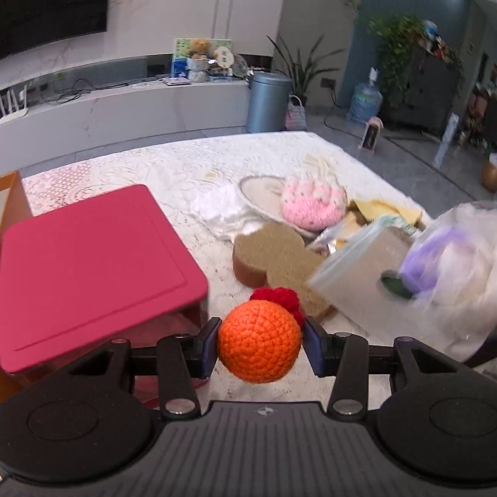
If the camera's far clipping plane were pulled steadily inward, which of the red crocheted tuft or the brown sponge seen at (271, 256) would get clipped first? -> the brown sponge
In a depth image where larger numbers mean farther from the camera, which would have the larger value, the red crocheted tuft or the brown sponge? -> the brown sponge
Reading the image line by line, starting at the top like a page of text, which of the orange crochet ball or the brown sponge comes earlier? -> the brown sponge
